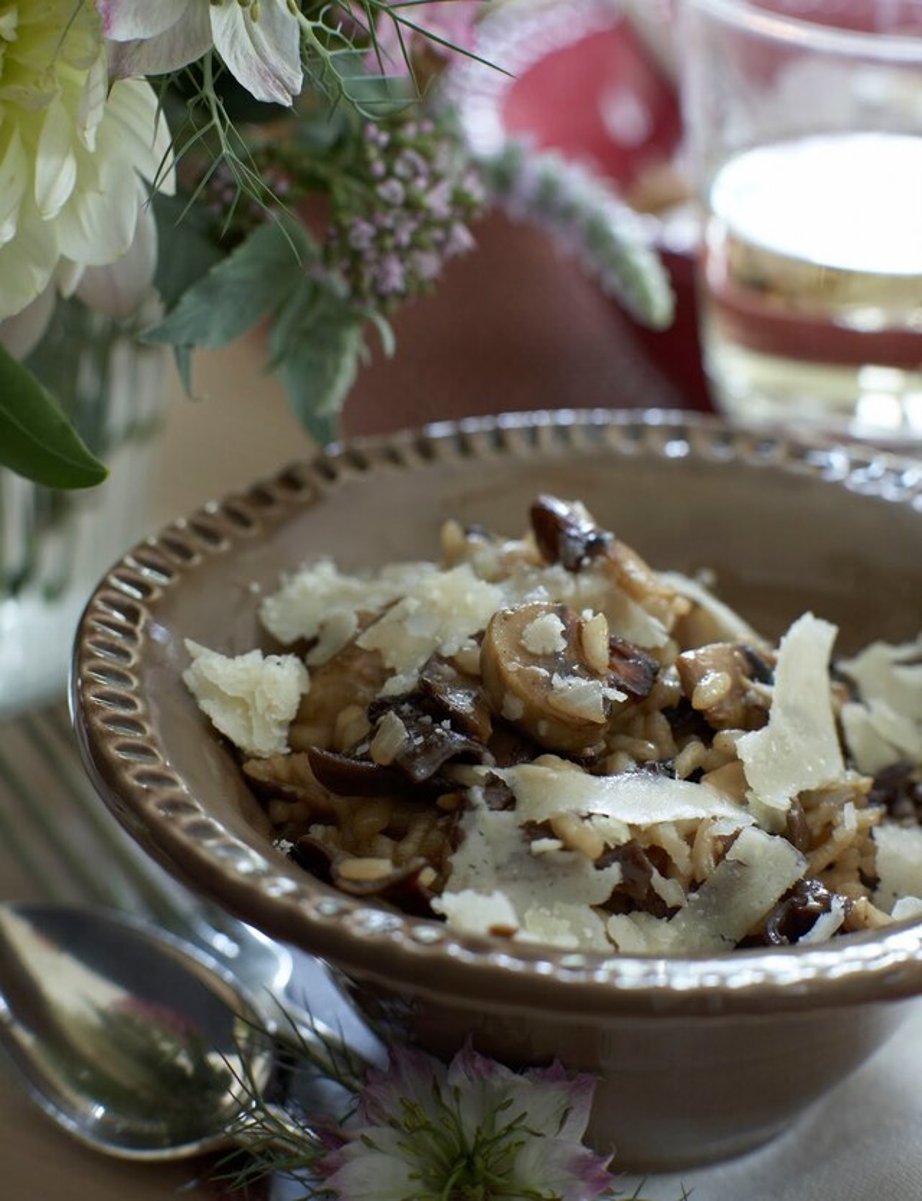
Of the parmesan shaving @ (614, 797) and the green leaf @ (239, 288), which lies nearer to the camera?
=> The parmesan shaving.
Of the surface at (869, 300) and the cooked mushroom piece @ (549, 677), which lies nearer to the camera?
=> The cooked mushroom piece @ (549, 677).
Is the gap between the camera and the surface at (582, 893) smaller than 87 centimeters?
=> yes
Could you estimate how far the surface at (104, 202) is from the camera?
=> 47.8 centimeters from the camera.
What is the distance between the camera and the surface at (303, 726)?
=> It's roughly 50.4 centimeters from the lens.
